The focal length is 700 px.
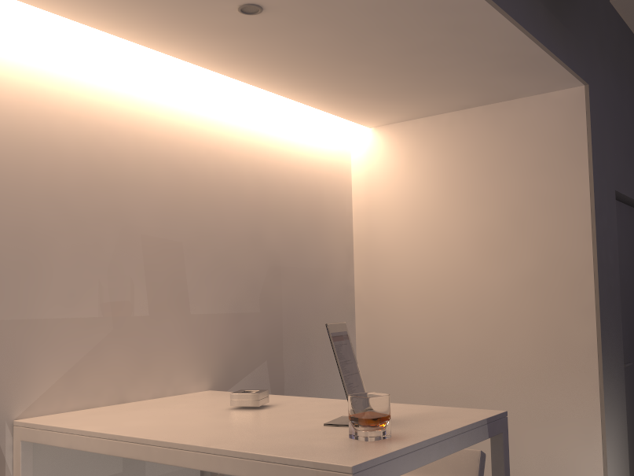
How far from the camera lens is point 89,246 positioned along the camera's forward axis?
288 centimetres

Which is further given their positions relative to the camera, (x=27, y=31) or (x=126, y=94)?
(x=126, y=94)

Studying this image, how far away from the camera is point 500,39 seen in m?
3.01

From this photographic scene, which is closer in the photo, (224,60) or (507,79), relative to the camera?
(224,60)

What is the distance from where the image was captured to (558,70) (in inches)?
134

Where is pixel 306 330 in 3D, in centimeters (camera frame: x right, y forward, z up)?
(-6, 400, -53)

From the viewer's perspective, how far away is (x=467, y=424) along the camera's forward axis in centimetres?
221

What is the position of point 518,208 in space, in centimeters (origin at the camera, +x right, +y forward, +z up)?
(111, 383, 16)

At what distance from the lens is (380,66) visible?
331 centimetres

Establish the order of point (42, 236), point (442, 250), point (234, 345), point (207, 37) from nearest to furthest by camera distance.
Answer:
1. point (42, 236)
2. point (207, 37)
3. point (234, 345)
4. point (442, 250)

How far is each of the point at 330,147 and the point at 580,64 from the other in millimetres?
1517

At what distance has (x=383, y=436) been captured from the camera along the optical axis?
1994mm

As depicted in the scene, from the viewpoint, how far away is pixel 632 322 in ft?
14.5

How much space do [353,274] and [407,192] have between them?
0.63 metres

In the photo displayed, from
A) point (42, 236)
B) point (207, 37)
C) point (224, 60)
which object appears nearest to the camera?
point (42, 236)

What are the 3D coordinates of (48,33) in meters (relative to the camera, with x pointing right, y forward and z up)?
(-1.07, 2.82, 0.81)

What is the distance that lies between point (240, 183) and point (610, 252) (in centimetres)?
203

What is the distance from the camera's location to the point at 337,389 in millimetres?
4196

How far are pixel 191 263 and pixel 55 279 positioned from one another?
0.72 meters

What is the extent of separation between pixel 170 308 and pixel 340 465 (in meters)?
1.70

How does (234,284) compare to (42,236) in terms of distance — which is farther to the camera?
(234,284)

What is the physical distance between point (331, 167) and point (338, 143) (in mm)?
178

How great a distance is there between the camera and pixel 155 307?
313cm
